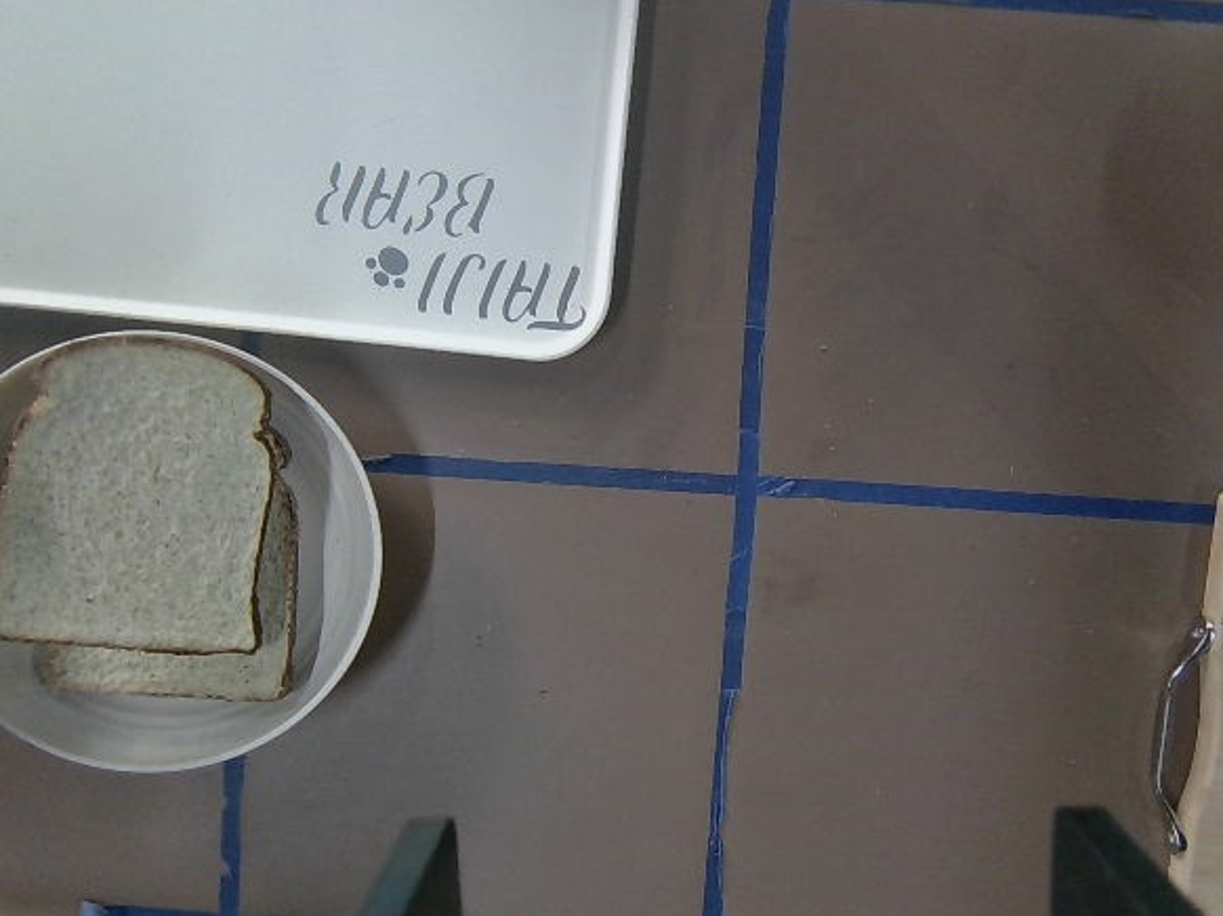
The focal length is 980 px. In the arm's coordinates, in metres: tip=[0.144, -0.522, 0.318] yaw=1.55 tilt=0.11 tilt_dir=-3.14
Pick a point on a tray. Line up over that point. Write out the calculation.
Tray: at (339, 158)
Spot straight below the gripper: (706, 599)
Offset right in the image ≈ -0.170 m
Offset up in the image ≈ 0.215 m
Image right, in the arm's axes = (cos(yaw), sin(yaw)) = (cos(1.55), sin(1.55)) = (0.021, 1.000)
Image up, in the arm's axes = (-sin(yaw), cos(yaw)) = (-1.000, 0.021)
Move = offset right × image right + offset up × image up = -0.170 × (0.021, 1.000) + 0.215 × (-1.000, 0.021) = (-0.219, -0.165) m
Goal = tip + move = (0.144, -0.522) + (-0.219, -0.165) = (-0.075, -0.687) m
Distance to move = √((-0.219)² + (-0.165)²) = 0.274 m
Lined up before the move (within 0.02 m)? 0.274 ≥ 0.02, so no
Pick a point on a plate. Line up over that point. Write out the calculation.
Plate: at (118, 734)
Spot straight below the gripper: (706, 599)
Offset right in the image ≈ -0.287 m
Offset up in the image ≈ -0.059 m
Image right, in the arm's axes = (cos(yaw), sin(yaw)) = (cos(1.55), sin(1.55)) = (0.021, 1.000)
Image up, in the arm's axes = (-sin(yaw), cos(yaw)) = (-1.000, 0.021)
Move = offset right × image right + offset up × image up = -0.287 × (0.021, 1.000) + (-0.059) × (-1.000, 0.021) = (0.053, -0.288) m
Goal = tip + move = (0.144, -0.522) + (0.053, -0.288) = (0.197, -0.810) m
Distance to move = √(0.053² + (-0.288)²) = 0.293 m
Lined up before the move (within 0.02 m)? 0.293 ≥ 0.02, so no
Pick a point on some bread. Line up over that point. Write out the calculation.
Bread: at (148, 452)
Spot straight below the gripper: (706, 599)
Offset right in the image ≈ -0.246 m
Offset up in the image ≈ 0.075 m
Image right, in the arm's axes = (cos(yaw), sin(yaw)) = (cos(1.55), sin(1.55)) = (0.021, 1.000)
Image up, in the arm's axes = (-sin(yaw), cos(yaw)) = (-1.000, 0.021)
Move = offset right × image right + offset up × image up = -0.246 × (0.021, 1.000) + 0.075 × (-1.000, 0.021) = (-0.080, -0.244) m
Goal = tip + move = (0.144, -0.522) + (-0.080, -0.244) = (0.064, -0.766) m
Distance to move = √((-0.080)² + (-0.244)²) = 0.257 m
Lined up before the move (within 0.02 m)? 0.257 ≥ 0.02, so no
